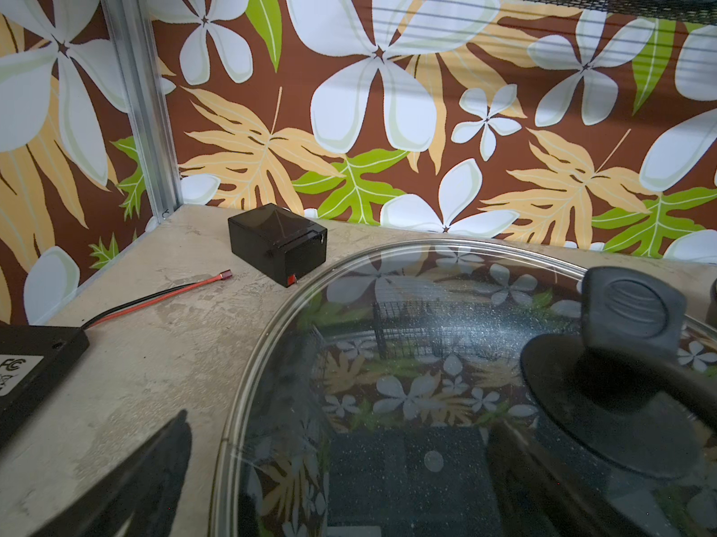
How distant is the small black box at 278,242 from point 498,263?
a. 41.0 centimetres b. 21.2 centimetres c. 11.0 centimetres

b

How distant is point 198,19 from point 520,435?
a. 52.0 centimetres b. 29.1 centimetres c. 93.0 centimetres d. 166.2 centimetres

a

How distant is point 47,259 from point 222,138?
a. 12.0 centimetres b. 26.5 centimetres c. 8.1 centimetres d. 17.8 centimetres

b

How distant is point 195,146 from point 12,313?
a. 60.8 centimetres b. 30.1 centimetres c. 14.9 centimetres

b

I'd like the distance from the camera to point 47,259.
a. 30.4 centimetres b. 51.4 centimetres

a

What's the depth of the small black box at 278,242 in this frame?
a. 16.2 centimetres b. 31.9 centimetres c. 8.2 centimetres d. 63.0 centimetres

b

